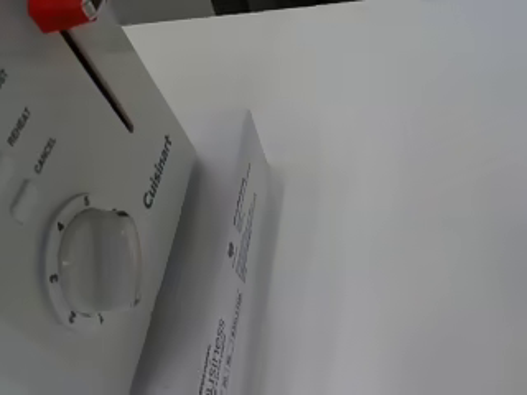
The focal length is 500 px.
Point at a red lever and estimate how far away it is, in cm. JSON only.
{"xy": [53, 15], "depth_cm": 16.0}
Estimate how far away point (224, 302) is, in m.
0.250
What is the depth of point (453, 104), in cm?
34.6
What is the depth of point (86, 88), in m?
0.193
